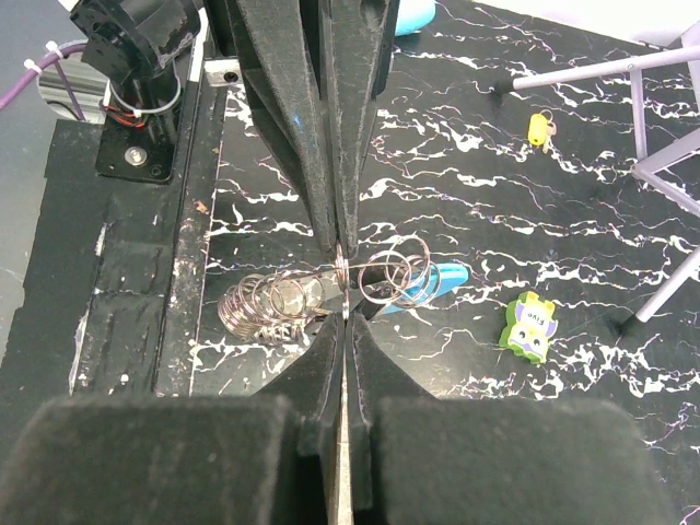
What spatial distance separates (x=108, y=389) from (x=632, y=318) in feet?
1.850

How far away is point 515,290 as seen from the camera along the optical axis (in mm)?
496

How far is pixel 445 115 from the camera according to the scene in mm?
539

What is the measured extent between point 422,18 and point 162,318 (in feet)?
1.530

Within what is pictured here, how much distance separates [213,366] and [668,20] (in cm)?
85.7

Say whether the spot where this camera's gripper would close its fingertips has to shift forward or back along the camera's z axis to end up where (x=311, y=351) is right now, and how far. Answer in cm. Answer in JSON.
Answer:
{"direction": "back", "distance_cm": 4.3}

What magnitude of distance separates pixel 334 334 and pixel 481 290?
395 mm

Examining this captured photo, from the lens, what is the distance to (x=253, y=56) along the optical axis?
0.513 feet

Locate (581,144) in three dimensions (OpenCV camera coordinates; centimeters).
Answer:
(31.7, -16.7, 58.4)

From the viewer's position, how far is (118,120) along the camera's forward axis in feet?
1.395

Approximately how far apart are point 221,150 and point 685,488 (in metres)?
0.637

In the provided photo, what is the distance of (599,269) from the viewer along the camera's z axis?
53.4 centimetres

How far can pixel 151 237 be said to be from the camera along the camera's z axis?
0.415 meters

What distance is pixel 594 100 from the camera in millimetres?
615

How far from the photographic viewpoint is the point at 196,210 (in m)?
0.435

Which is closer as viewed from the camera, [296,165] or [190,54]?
[296,165]

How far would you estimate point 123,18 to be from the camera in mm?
314

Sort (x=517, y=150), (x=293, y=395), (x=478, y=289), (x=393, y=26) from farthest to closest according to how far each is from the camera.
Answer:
(x=517, y=150), (x=478, y=289), (x=393, y=26), (x=293, y=395)

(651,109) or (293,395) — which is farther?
(651,109)

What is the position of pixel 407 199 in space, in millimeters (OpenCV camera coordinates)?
(65, -77, 492)

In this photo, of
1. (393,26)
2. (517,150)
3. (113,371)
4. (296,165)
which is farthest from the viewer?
(517,150)

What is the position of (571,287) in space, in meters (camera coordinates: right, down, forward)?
(0.268, 0.024, 0.516)

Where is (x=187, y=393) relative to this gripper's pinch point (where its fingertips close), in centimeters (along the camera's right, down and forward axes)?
(-14.5, 9.4, 23.6)

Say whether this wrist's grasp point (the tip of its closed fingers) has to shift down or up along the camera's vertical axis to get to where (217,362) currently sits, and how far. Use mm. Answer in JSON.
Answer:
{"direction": "down", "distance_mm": 68}

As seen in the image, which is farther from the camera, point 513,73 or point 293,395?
point 513,73

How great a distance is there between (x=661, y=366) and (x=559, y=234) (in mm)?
202

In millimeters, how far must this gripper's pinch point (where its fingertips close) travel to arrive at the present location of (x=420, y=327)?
318
